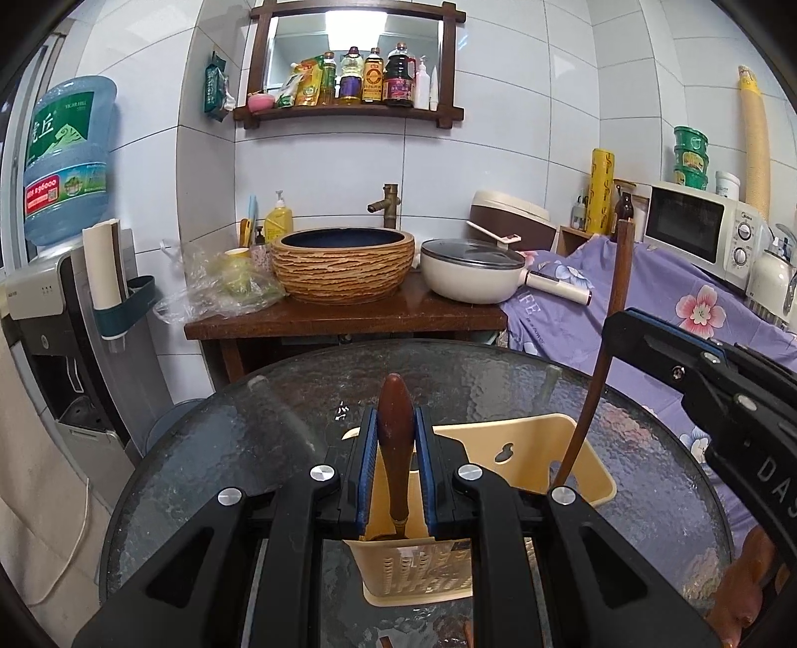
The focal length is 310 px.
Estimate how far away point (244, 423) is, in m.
0.360
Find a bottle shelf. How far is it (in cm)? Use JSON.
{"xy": [349, 112], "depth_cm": 79.4}
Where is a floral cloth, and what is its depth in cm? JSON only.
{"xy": [647, 299], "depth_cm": 67.9}
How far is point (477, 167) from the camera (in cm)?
97.5
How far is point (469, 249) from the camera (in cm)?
76.2
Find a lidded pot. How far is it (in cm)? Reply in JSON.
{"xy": [469, 271], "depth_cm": 68.2}
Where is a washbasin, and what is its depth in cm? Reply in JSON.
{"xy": [343, 263], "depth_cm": 63.9}
